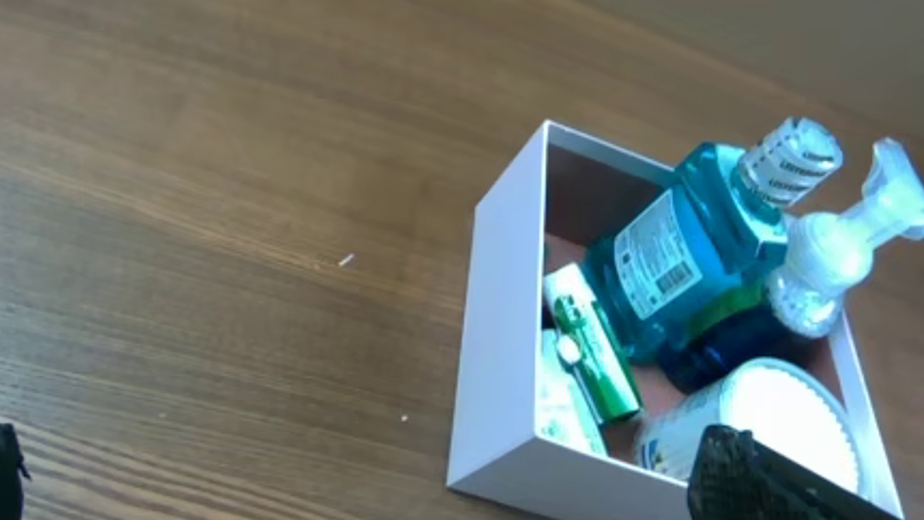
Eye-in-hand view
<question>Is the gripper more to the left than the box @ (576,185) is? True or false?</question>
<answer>True.</answer>
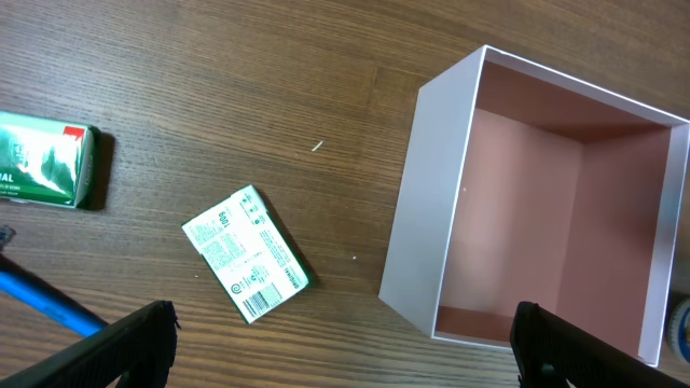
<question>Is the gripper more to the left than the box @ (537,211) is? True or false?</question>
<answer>True.</answer>
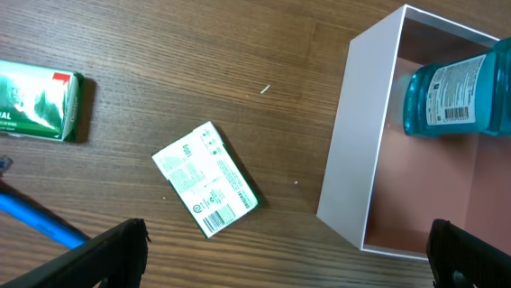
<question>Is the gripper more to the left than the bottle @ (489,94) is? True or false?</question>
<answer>True.</answer>
